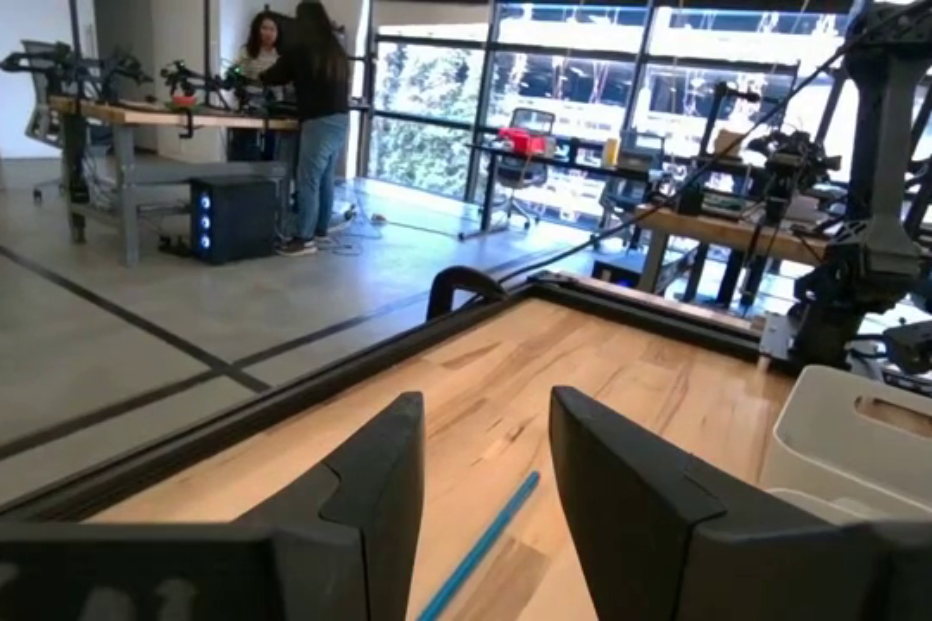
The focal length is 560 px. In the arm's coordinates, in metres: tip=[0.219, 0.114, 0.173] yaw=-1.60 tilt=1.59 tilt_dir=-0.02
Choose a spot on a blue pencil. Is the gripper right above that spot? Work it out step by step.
Blue pencil: at (491, 535)
Going straight down, the gripper lands: below the image
Error right in the image ≈ 0.052 m
Error up in the image ≈ 0.187 m
Image right, in the arm's axes = (cos(yaw), sin(yaw)) = (cos(-1.60), sin(-1.60)) = (-0.029, -1.000)
Image up, in the arm's axes = (-sin(yaw), cos(yaw)) = (1.000, -0.029)
Move = error right * image right + error up * image up = 0.052 * (-0.029, -1.000) + 0.187 * (1.000, -0.029) = (0.185, -0.057) m
Target = tip + move = (0.219, 0.114) + (0.185, -0.057) = (0.404, 0.057) m
Length of the move = sqrt(0.185^2 + (-0.057)^2) = 0.194 m
Lined up (within 0.02 m)? 0.194 >= 0.02, so no
